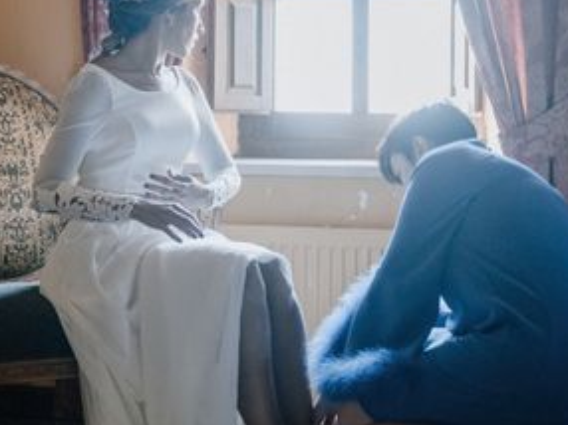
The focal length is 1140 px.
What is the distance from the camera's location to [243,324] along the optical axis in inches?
100

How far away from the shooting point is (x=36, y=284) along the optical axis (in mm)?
2833

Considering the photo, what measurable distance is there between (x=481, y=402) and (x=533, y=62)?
1.26 metres

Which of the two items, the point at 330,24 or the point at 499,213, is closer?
the point at 499,213

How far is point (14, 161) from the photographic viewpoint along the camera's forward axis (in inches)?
131

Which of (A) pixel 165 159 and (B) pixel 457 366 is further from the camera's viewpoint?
(A) pixel 165 159

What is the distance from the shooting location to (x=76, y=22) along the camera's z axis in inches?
148

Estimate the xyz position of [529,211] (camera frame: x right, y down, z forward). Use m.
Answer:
(0.52, 0.00, 2.43)

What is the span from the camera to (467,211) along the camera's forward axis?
8.07ft

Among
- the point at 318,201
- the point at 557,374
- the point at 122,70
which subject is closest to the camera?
the point at 557,374

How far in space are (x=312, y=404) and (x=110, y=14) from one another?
42.9 inches

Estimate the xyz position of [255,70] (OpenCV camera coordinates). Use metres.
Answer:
(-0.10, -0.49, 3.90)

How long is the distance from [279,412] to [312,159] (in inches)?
63.3

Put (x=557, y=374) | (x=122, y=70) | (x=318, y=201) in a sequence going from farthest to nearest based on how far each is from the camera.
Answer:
1. (x=318, y=201)
2. (x=122, y=70)
3. (x=557, y=374)

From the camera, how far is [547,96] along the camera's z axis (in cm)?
332

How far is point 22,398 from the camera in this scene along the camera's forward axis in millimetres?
3772

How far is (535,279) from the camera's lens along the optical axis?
7.87ft

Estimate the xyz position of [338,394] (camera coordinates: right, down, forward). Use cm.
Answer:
(12, 39, 251)

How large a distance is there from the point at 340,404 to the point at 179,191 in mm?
691

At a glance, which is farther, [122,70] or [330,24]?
[330,24]

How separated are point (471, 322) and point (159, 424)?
2.32 ft

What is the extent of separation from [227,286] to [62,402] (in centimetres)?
132

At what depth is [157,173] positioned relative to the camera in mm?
2880
